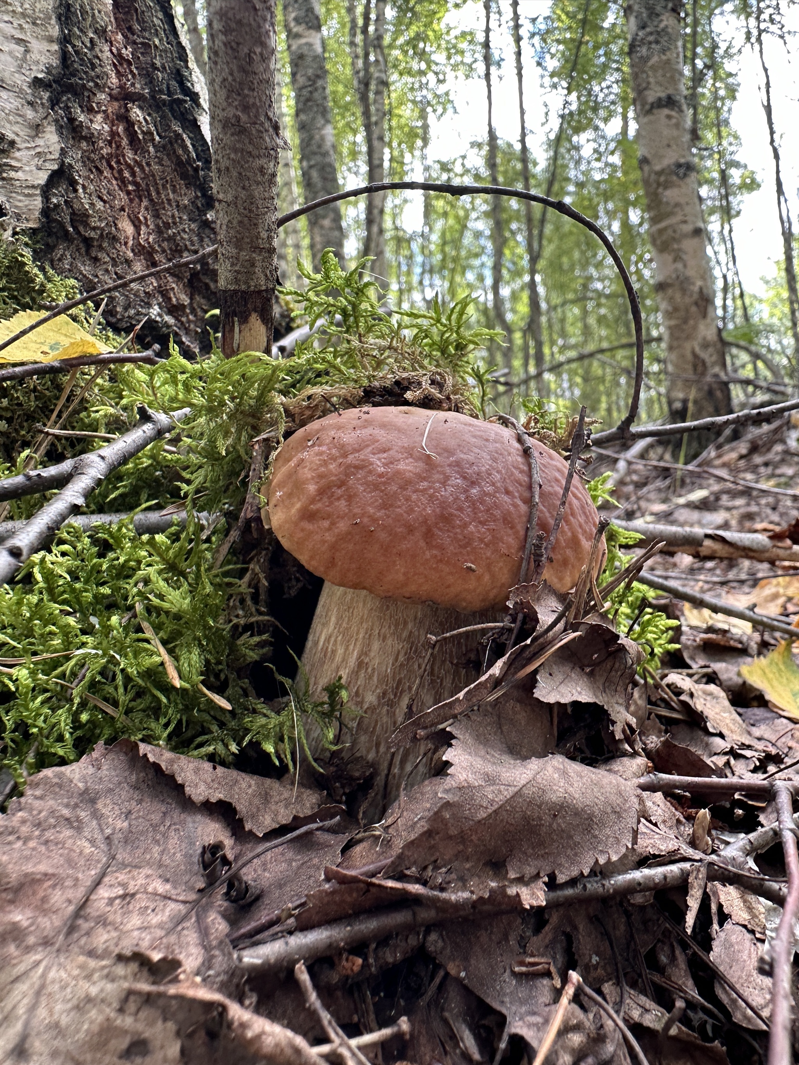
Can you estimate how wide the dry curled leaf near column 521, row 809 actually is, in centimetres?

4.2 centimetres

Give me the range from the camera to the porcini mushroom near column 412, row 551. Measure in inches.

7.3 inches

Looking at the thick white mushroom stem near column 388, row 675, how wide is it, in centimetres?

5.2 centimetres

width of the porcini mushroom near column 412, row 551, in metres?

0.087 metres

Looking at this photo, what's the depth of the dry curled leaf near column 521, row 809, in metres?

0.173 metres

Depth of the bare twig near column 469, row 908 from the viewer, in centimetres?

16.1 centimetres

